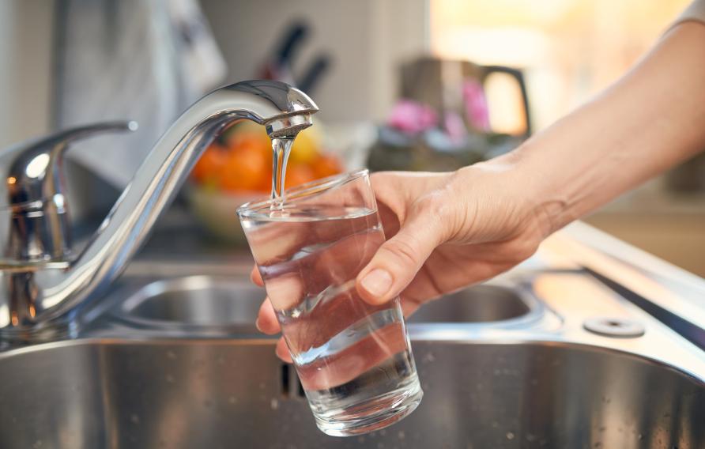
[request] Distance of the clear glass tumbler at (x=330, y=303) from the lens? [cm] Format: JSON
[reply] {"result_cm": 67.1}
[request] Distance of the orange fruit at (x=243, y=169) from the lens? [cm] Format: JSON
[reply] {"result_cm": 119.8}
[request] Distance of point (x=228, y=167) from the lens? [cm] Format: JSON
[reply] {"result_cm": 120.0}
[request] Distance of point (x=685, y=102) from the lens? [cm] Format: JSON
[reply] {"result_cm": 84.1}
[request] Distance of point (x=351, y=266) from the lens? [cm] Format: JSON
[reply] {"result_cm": 67.4}
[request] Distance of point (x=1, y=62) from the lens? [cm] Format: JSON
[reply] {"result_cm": 106.0}
